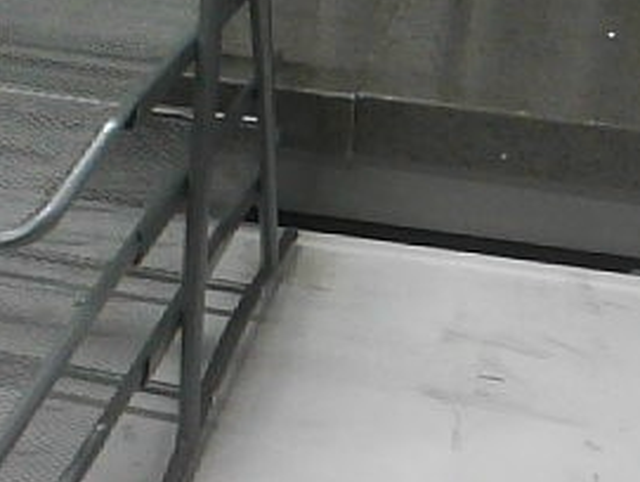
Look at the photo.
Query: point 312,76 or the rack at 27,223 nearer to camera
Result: The rack at 27,223.
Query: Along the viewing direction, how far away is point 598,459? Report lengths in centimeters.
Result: 55.4 cm.
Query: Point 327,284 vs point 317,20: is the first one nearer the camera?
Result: Yes.
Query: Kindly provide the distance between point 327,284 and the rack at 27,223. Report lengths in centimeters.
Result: 31.2 cm.
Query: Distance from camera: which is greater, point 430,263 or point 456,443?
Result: Point 430,263.
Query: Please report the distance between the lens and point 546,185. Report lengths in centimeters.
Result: 69.6 cm.
